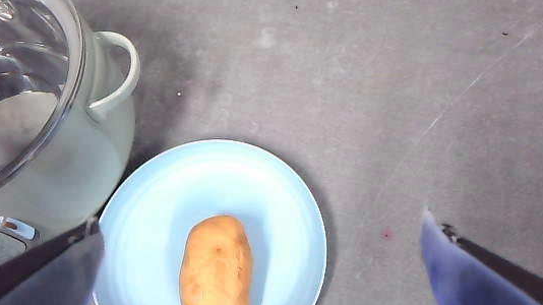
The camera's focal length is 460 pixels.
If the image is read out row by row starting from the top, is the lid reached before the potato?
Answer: yes
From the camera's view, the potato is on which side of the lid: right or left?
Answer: right
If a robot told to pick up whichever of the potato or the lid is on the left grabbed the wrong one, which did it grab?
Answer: the potato
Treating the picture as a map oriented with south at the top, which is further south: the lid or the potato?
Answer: the lid
